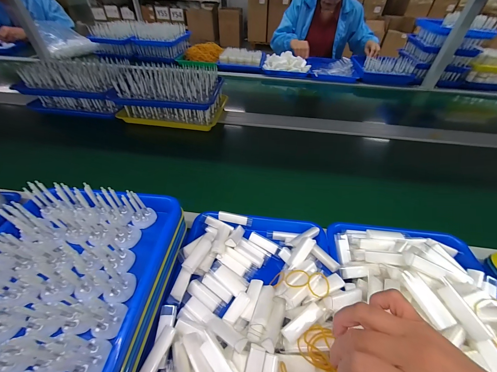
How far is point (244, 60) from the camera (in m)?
1.160
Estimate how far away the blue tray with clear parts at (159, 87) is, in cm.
72.1
